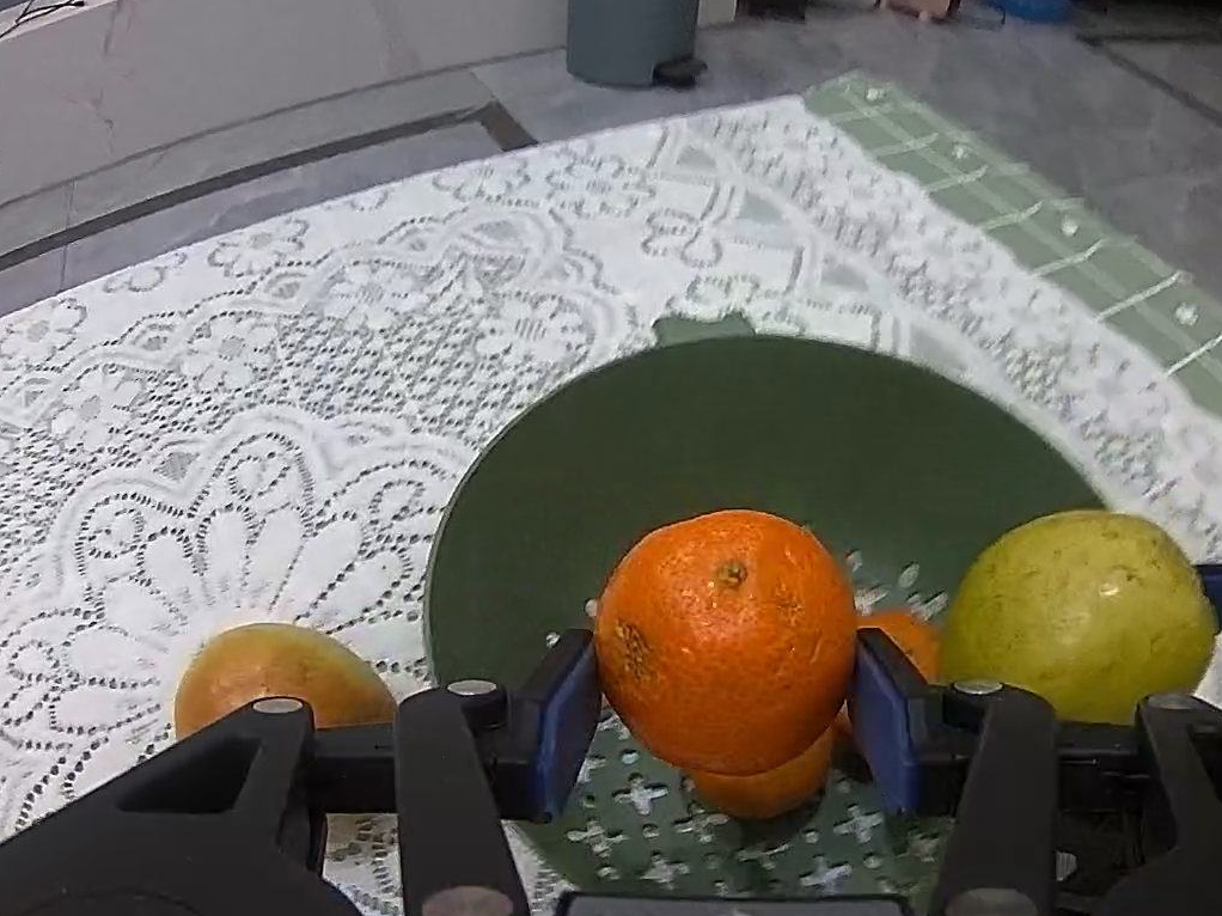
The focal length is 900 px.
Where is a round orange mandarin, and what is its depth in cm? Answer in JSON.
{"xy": [726, 637], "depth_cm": 13.0}
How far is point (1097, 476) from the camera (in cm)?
37.6
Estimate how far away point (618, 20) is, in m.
1.48
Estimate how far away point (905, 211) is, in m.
0.52
